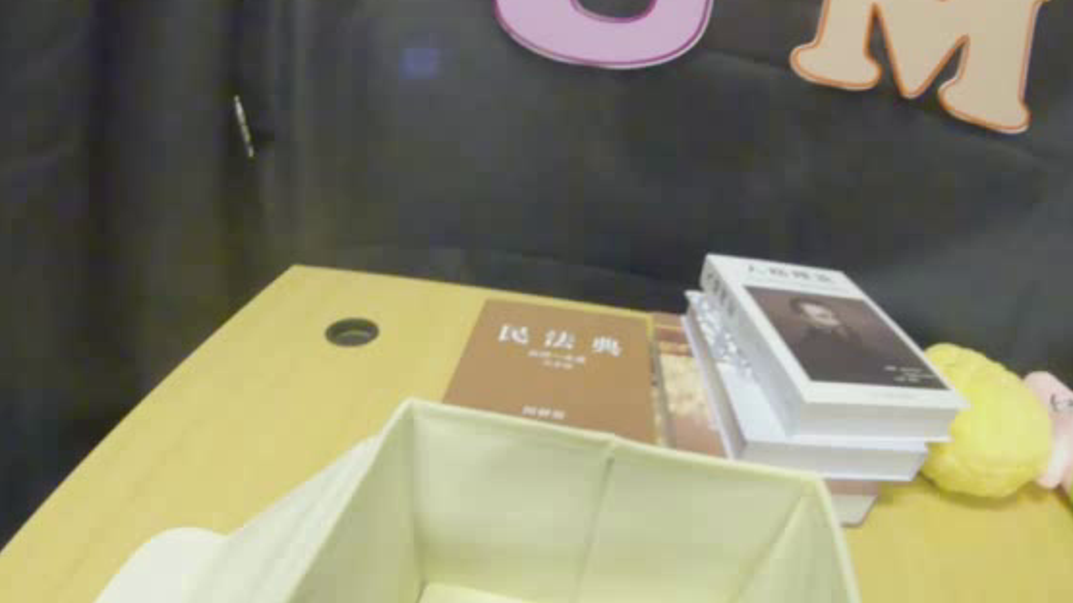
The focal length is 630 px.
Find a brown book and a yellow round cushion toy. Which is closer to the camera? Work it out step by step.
Brown book: at (551, 366), depth: about 53.7 cm
Yellow round cushion toy: at (990, 457), depth: about 43.9 cm
Comparison: 43.9 < 53.7
Closer: yellow round cushion toy
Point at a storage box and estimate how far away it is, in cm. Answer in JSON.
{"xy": [577, 530], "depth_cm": 30.5}
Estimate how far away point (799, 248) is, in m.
0.779
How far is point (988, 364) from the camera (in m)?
0.508
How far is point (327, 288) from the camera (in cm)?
68.6
